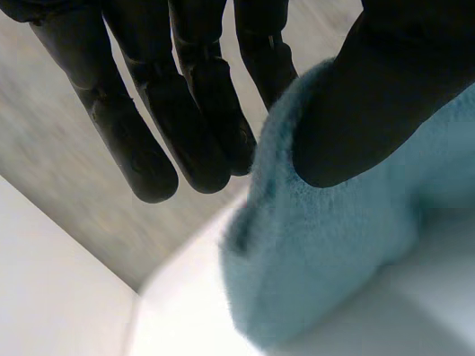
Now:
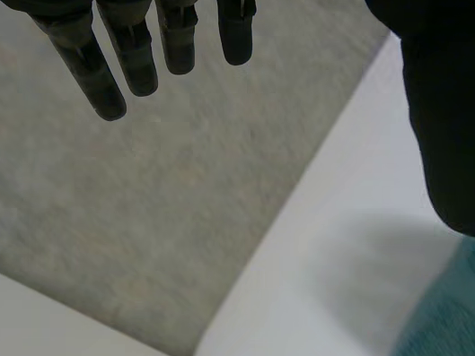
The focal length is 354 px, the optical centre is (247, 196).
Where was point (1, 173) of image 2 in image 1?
[18, 85]
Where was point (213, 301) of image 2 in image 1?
[170, 244]
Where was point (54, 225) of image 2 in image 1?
[52, 143]
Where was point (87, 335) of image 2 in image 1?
[59, 241]
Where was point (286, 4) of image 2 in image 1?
[299, 14]
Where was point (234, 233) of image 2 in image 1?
[204, 193]
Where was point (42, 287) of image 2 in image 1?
[28, 193]
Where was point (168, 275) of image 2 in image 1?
[138, 212]
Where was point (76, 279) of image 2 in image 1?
[59, 194]
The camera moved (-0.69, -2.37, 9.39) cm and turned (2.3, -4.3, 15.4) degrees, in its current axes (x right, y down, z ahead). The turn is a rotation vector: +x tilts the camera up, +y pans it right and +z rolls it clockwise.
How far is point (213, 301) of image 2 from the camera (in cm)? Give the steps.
In image 1: (170, 244)
Lens distortion: small
Corrected for the turn = (170, 244) rotated by (-2.3, 4.3, -15.4) degrees = (214, 273)
Parallax in y = 273 - 301 = -28 px
Pixels from centre = 273 - 196 = 77 px
Depth = (focal length * move down - pixels from centre * move ahead) / parallax = (354 * (-2.37) - 77 * 9.39) / (-28) = (-838.98 - 723.03) / (-28) = -1562.01 / (-28) = 55.8 cm
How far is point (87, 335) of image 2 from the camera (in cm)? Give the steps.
In image 1: (59, 241)
Lens distortion: small
Corrected for the turn = (59, 241) rotated by (-2.3, 4.3, -15.4) degrees = (110, 297)
Parallax in y = 297 - 335 = -38 px
Pixels from centre = 297 - 196 = 101 px
Depth = (focal length * move down - pixels from centre * move ahead) / parallax = (354 * (-2.37) - 101 * 9.39) / (-38) = (-838.98 - 948.39) / (-38) = -1787.37 / (-38) = 47.0 cm
